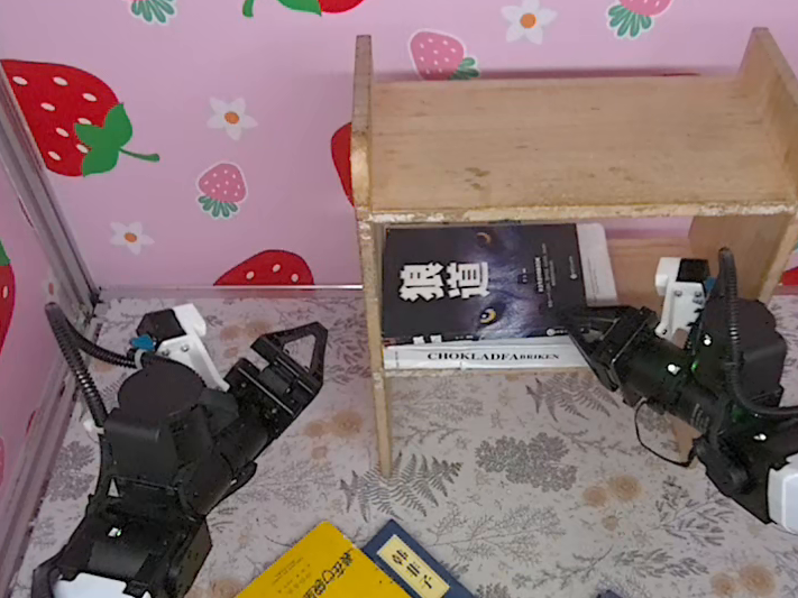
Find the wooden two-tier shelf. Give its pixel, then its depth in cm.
(737, 157), 75.5 cm
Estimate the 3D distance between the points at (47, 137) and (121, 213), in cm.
13.8
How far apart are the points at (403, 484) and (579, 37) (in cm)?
58.6
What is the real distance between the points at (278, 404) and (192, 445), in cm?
9.6
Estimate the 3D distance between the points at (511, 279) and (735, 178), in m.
0.24
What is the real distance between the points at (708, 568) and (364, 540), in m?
0.41
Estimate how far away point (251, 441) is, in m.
0.66
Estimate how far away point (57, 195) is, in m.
1.14
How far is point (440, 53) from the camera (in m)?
1.00
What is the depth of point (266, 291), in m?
1.27
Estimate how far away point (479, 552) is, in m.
0.97
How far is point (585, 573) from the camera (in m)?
0.95
